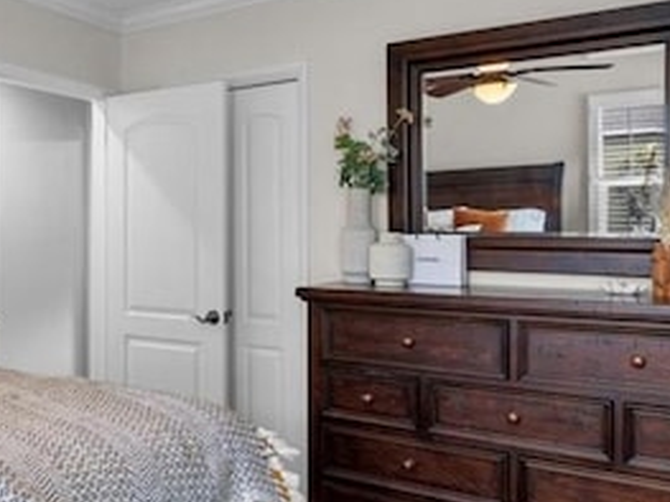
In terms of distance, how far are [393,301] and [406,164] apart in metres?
0.73

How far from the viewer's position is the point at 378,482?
2696 mm

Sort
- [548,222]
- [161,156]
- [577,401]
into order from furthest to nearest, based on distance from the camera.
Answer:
[161,156]
[548,222]
[577,401]

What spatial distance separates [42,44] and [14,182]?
101cm

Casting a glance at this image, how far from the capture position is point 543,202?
2.90 metres

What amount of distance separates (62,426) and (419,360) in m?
1.45

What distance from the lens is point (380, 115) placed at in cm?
318

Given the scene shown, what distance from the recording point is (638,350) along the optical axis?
7.68ft

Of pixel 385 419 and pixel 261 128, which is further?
pixel 261 128

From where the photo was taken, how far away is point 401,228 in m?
3.13

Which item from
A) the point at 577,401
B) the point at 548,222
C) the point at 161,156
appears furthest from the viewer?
the point at 161,156

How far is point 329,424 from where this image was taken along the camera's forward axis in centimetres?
278

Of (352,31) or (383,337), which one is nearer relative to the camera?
(383,337)

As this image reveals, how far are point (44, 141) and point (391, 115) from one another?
2033 mm

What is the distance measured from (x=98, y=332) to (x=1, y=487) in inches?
102

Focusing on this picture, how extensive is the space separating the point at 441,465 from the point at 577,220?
1.01 meters

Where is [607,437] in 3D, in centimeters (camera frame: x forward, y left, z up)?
(239, -80, -56)

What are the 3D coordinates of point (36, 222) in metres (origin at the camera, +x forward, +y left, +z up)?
(3.95, 1.72, 0.16)

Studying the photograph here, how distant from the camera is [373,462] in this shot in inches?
107

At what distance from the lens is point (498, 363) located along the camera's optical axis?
8.25ft

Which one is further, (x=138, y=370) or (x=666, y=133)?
(x=138, y=370)

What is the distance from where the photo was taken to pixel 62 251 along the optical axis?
3889mm

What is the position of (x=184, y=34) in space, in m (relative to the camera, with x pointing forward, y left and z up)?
(3.65, 0.79, 1.12)
